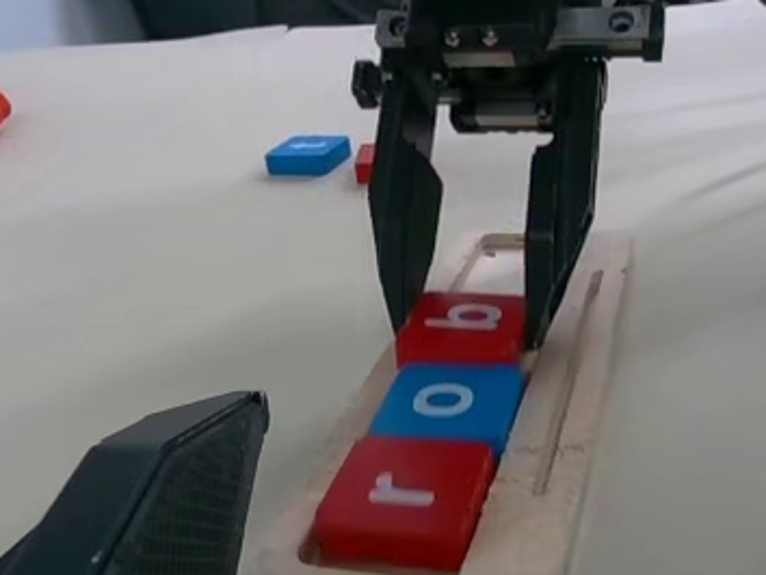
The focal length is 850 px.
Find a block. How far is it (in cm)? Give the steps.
Position in the image: (401, 504)
Edge pixels: (324, 496), (482, 509)
Span in the image = sqrt((482 - 324)^2 + (509 - 496)^2) = 159 px
Real span: about 3.2 cm
Depth = focal length * real span / span in the image = 850 * 3.2 / 159 = 17.1 cm
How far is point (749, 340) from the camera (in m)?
0.235
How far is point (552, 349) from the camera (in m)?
0.221
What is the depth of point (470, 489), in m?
0.170
